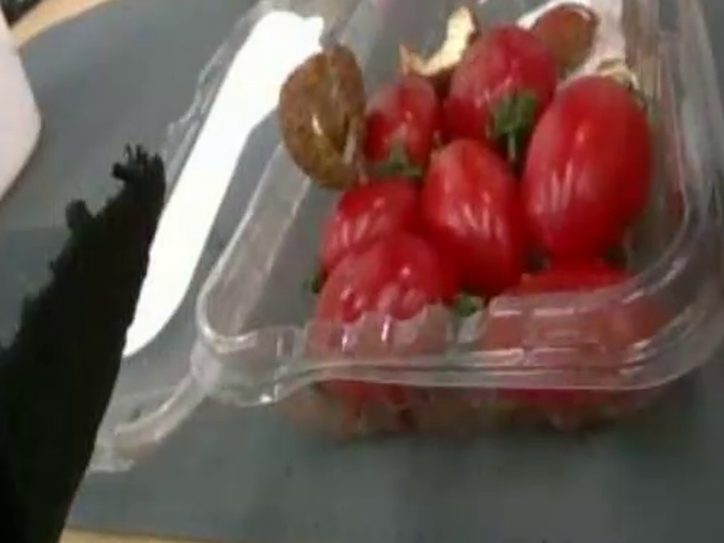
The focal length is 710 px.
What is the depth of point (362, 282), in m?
0.149
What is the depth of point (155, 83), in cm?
40.4
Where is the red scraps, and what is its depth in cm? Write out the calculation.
Position in the image: (482, 192)
Opposite edges: (422, 224), (523, 212)
Size in pixels = √((523 − 422)² + (224 − 212)²) = 102 px
True size ≈ 2.2 cm
Distance = focal length × true size ÷ size in pixels = 710 × 2.2 ÷ 102 = 15.3 cm
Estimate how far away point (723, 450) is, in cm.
12.2
